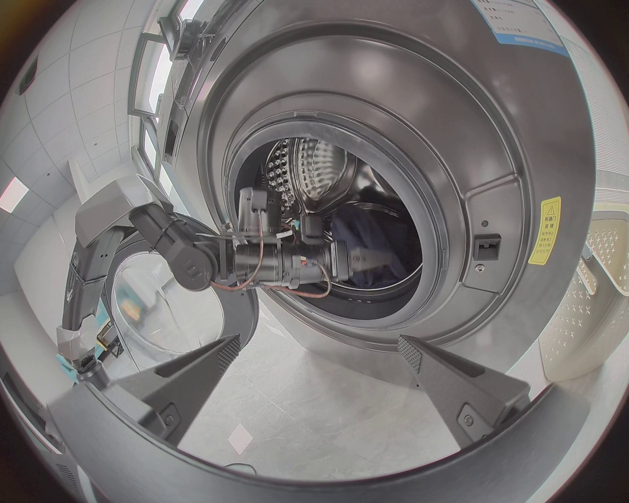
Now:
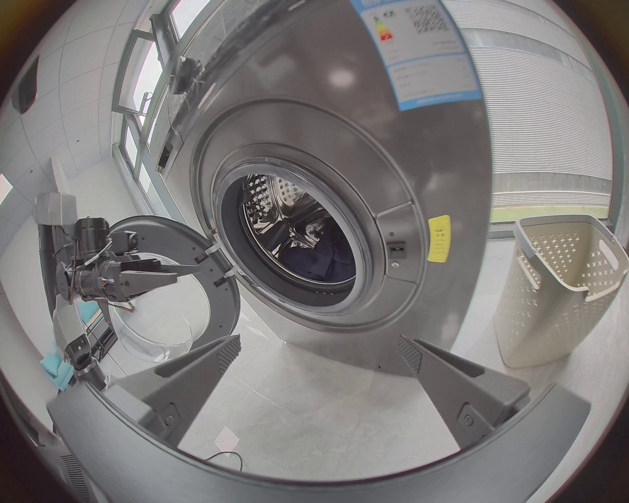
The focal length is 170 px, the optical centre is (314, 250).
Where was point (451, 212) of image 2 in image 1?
[563, 194]
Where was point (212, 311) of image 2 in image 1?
[226, 317]
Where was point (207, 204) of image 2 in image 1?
[218, 191]
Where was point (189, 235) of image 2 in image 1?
[201, 232]
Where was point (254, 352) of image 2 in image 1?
[273, 359]
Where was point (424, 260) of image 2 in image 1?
[520, 262]
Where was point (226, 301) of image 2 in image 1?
[242, 306]
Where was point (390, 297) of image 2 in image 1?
[459, 312]
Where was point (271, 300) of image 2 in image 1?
[295, 307]
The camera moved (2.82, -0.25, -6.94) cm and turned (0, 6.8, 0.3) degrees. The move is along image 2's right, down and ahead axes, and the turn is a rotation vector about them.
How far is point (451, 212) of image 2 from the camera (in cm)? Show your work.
In image 1: (563, 194)
Lens distortion: too large to triangulate
Depth by eye ≈ 12.2 cm
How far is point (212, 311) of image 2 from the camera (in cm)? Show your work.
In image 1: (226, 317)
Lens distortion: too large to triangulate
Depth by eye ≈ 39.6 cm
